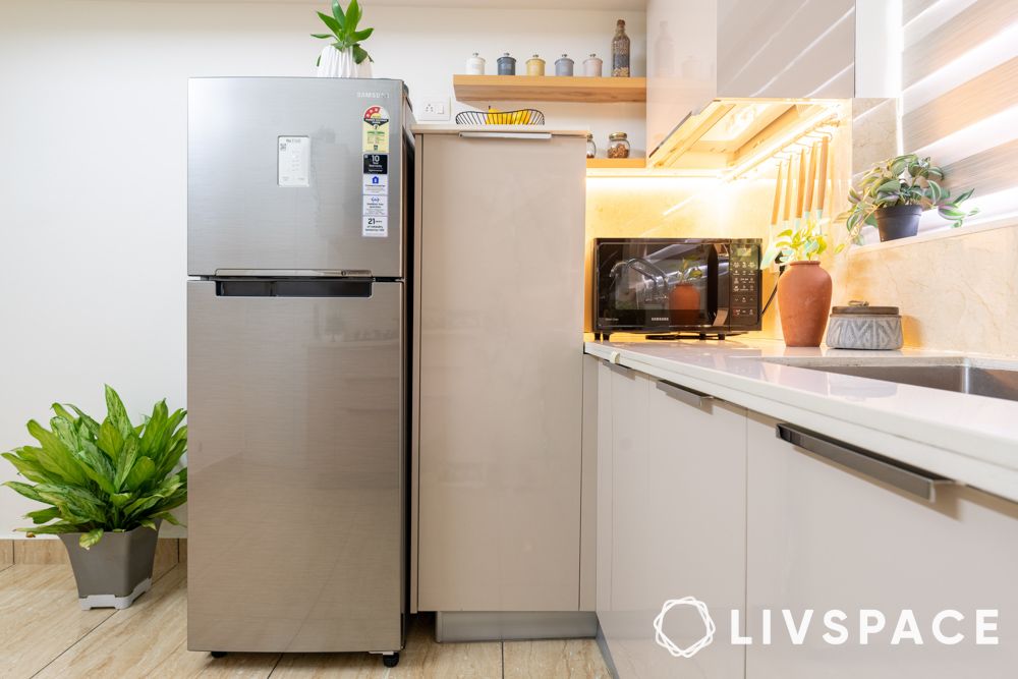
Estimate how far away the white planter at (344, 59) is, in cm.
182.3
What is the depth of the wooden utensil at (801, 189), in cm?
184.9
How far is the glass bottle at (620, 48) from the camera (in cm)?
228.5
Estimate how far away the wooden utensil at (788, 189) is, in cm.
191.7
